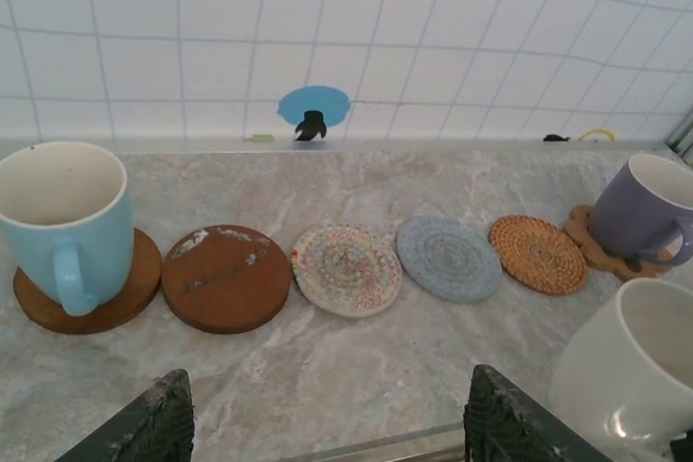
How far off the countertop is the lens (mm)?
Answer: The camera is at 334 mm.
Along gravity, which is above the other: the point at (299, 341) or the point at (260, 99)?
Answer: It's the point at (260, 99).
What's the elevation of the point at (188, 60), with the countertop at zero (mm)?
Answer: It's 82 mm up.
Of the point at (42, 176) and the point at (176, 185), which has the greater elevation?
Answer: The point at (42, 176) is higher.
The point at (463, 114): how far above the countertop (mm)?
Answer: Its height is 22 mm.
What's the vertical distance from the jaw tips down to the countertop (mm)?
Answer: The tips are 244 mm up.
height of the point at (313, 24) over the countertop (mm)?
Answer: It's 129 mm up.
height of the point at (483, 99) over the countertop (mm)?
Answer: It's 46 mm up.
